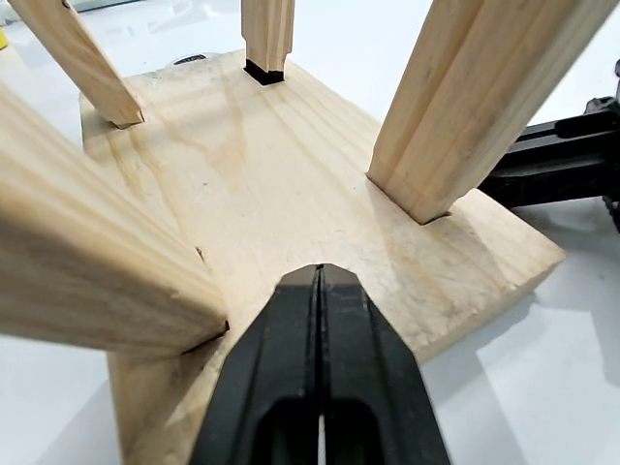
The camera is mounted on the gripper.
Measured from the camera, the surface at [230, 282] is 10.2cm away.
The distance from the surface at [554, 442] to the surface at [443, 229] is 8.0cm.
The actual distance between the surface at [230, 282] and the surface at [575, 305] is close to 14.3cm.
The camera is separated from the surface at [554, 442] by 9.6cm.
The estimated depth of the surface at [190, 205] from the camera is 12.6cm.
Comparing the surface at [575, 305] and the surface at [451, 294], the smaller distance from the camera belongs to the surface at [451, 294].
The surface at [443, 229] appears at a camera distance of 11.2cm.
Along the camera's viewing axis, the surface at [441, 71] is 9.5cm out.
